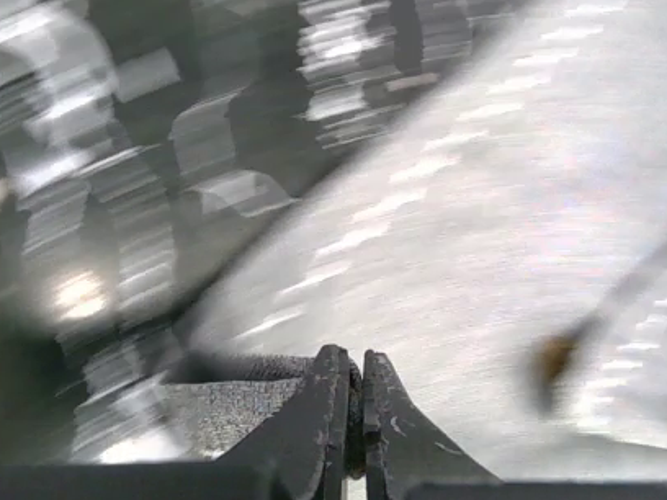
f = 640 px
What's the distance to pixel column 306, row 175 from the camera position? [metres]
approx. 0.219 m
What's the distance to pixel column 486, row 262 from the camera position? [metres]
approx. 0.263 m
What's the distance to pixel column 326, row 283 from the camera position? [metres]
approx. 0.222 m
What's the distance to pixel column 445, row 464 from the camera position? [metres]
approx. 0.080 m
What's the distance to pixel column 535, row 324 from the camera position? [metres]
approx. 0.279 m
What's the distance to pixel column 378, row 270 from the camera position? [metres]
approx. 0.234 m
